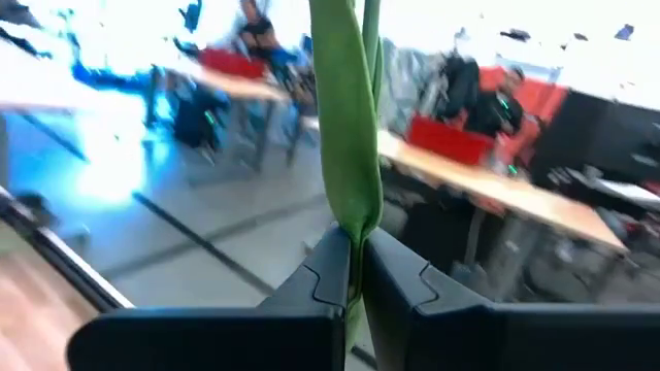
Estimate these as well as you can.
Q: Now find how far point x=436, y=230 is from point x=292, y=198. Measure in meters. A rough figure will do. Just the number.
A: 1.15
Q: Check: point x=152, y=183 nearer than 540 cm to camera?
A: Yes.
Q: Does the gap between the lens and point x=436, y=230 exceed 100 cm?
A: Yes.
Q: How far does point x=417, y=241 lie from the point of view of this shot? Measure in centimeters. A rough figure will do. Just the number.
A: 215
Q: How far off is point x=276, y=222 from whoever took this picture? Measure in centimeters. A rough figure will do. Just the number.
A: 233
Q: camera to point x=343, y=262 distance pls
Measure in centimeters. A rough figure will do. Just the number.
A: 8
